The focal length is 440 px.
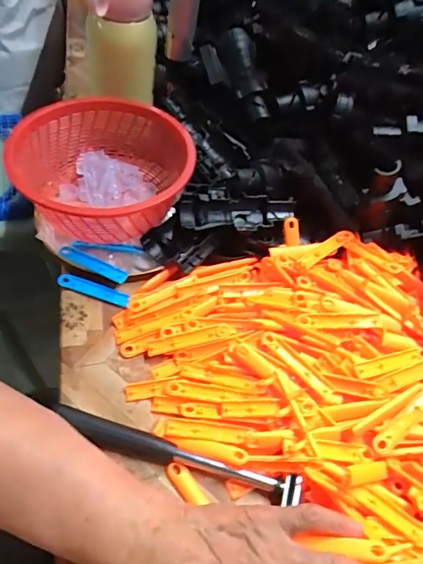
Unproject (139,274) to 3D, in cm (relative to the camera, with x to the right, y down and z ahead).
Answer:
(-7.3, -0.7, 44.6)

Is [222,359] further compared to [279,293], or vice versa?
[279,293]

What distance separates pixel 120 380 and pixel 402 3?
1.630 ft

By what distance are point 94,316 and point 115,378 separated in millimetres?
68

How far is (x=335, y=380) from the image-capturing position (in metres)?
0.373

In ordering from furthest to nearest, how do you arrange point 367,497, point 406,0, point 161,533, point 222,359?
1. point 406,0
2. point 222,359
3. point 367,497
4. point 161,533

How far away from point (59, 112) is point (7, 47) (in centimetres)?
63.6

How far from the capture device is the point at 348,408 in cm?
36.9

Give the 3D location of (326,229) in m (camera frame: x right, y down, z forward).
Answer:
(0.124, -0.056, 0.474)

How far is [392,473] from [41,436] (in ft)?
0.891

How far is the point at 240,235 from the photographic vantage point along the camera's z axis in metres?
0.454

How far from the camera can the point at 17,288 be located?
0.967m

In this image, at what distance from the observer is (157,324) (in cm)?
41.5

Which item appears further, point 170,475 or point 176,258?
point 176,258

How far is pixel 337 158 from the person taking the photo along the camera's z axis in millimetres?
477

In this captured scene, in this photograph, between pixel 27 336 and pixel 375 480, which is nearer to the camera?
pixel 375 480

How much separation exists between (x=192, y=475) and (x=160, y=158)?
1.148 ft

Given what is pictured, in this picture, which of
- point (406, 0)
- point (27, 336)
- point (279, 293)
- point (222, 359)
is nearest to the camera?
point (222, 359)

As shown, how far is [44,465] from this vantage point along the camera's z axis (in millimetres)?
285

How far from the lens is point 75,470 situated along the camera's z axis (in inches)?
11.41

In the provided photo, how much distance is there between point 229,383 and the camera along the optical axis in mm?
376

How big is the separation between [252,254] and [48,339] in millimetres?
865

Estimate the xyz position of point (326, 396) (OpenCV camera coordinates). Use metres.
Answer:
(0.097, 0.097, 0.371)
